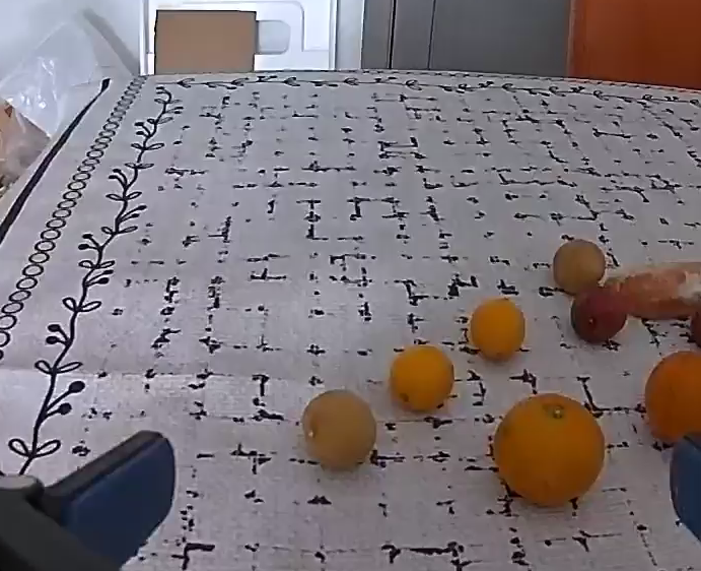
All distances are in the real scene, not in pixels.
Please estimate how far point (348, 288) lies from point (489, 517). 13.4 cm
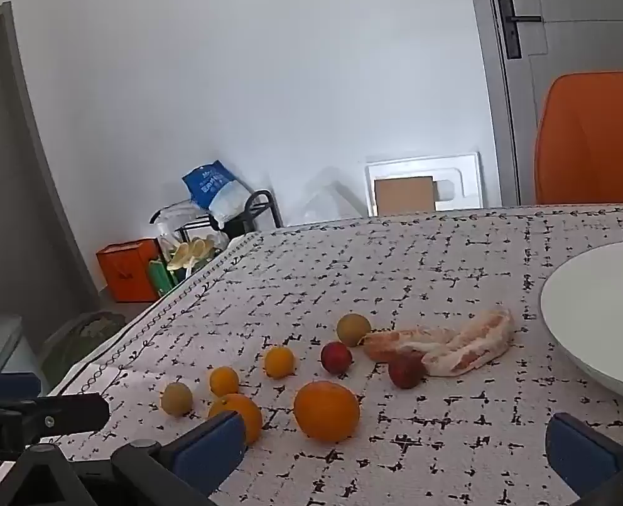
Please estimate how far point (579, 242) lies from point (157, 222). 202.7 cm
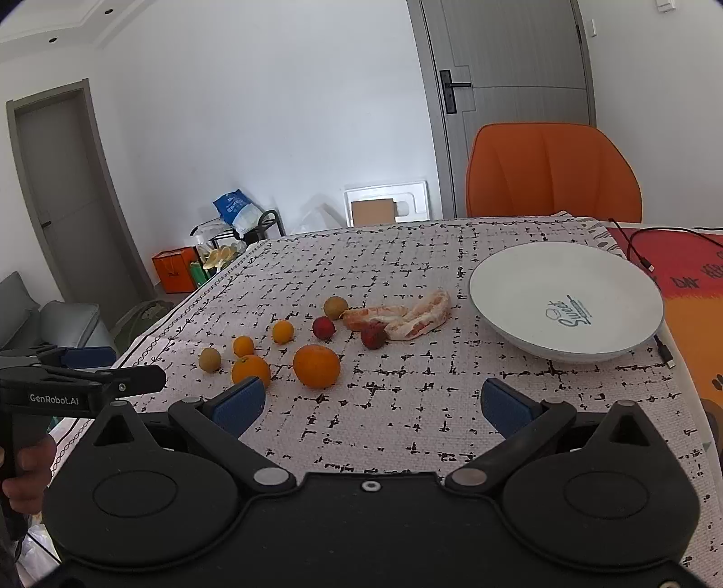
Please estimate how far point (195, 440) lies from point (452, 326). 29.5 cm
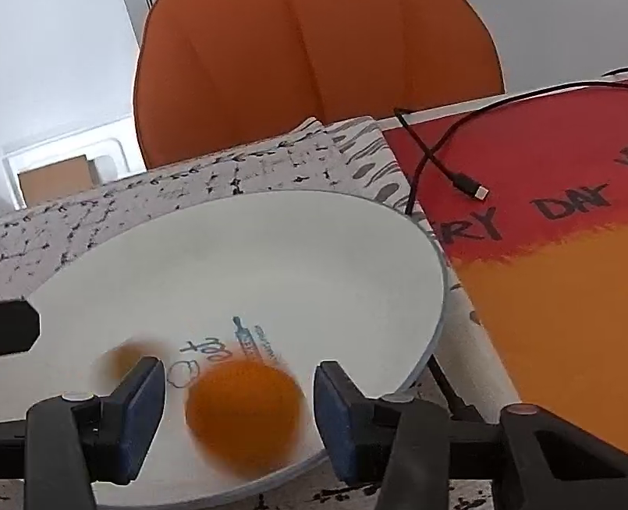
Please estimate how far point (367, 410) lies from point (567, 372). 15.2 cm
